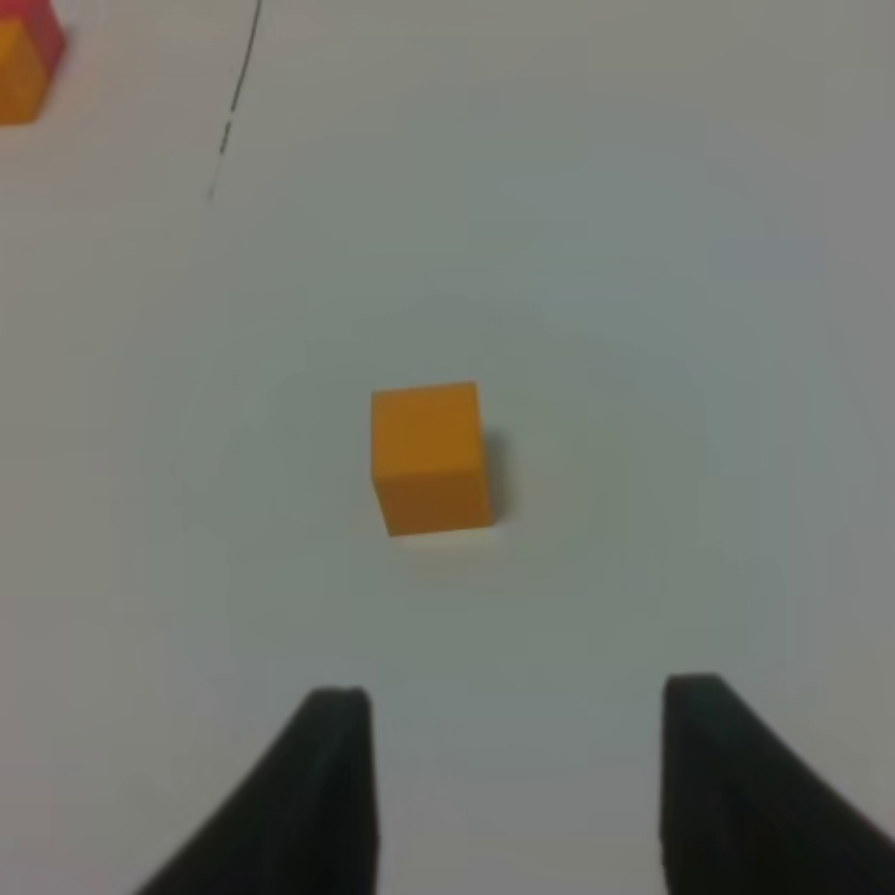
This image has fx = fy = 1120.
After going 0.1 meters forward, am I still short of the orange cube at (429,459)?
Yes
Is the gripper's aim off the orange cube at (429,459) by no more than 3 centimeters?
No
